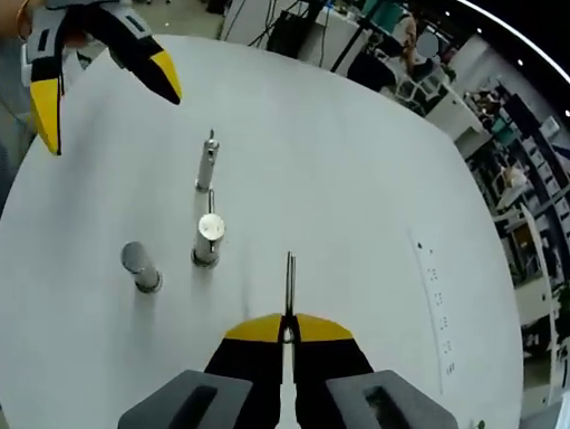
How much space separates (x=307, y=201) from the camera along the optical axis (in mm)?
284

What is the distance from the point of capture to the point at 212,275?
200mm

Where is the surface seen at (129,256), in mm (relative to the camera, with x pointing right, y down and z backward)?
(-95, 26, -121)

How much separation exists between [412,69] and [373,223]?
2.370 meters

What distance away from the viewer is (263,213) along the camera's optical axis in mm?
251

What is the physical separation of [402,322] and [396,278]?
0.198ft

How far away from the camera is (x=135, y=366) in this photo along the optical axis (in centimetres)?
13.3

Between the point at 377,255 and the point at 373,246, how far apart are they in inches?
0.52

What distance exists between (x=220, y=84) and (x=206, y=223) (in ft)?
0.940

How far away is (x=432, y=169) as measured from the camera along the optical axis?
0.506m

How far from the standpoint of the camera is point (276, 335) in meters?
0.086

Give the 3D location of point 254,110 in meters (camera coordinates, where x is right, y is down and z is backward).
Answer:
(-0.045, -0.157, -0.330)

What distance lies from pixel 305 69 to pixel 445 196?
1.467 feet

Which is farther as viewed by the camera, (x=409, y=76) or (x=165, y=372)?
(x=409, y=76)

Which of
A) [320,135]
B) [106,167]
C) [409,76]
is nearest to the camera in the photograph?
[106,167]

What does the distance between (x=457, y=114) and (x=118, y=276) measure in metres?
3.458

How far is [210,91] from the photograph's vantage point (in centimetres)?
31.5

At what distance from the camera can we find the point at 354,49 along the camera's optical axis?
160.0 centimetres

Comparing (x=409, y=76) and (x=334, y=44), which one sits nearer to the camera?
(x=334, y=44)

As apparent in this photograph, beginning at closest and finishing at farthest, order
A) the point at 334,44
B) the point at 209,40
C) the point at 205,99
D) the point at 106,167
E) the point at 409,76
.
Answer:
the point at 106,167, the point at 205,99, the point at 209,40, the point at 334,44, the point at 409,76

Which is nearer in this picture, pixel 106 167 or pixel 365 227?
pixel 106 167

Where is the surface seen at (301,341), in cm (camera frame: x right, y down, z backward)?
(0.7, 4.8, -8.1)

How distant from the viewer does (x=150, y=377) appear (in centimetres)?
13.4
